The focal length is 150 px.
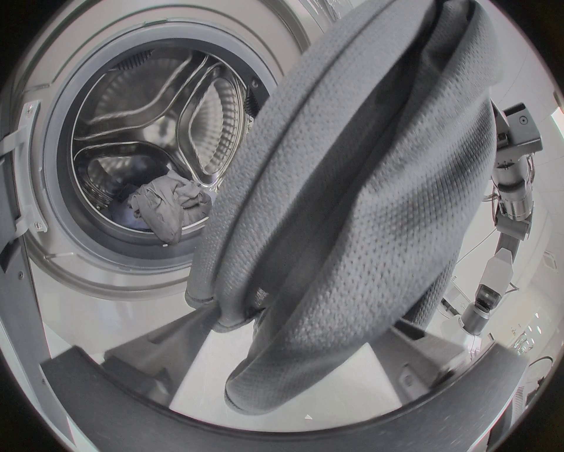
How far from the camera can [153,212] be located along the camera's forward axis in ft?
0.710

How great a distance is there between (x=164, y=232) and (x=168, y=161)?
26.4cm

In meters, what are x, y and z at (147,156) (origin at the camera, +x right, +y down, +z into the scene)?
(-0.359, -0.185, 0.301)

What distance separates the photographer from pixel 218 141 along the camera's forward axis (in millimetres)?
448

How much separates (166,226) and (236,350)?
0.433 meters

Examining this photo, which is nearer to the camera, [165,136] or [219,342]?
[165,136]

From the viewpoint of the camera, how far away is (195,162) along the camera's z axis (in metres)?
0.414

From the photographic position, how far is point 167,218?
22.5cm

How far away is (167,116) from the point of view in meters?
0.269

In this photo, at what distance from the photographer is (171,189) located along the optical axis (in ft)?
0.808

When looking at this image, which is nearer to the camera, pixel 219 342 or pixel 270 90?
pixel 270 90

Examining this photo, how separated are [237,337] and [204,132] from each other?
25.84 inches

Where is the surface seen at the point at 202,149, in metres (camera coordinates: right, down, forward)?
(-0.247, -0.236, 0.412)

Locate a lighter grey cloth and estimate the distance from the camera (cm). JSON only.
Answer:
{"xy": [170, 204], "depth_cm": 23.2}

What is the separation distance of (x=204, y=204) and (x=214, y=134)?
0.765 feet

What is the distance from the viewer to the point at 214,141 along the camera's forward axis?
43.4 cm

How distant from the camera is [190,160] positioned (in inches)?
15.55

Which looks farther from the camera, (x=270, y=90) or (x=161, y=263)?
(x=161, y=263)
